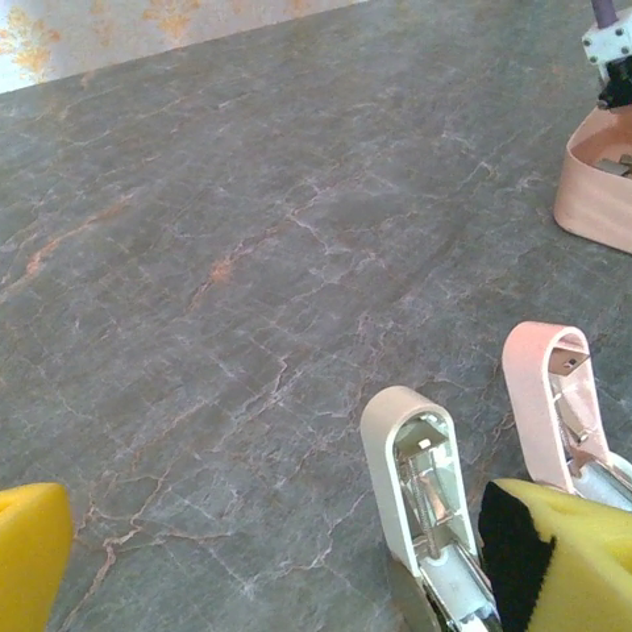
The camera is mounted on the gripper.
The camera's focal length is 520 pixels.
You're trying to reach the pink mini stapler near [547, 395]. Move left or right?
Right.
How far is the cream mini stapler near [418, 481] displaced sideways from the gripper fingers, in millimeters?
Right by 41 mm.
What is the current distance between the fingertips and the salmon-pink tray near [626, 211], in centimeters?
About 26 cm.
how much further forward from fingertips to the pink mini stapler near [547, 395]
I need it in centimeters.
About 6 cm.
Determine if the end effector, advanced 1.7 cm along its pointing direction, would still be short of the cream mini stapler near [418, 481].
Yep.
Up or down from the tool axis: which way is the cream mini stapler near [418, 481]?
Down.
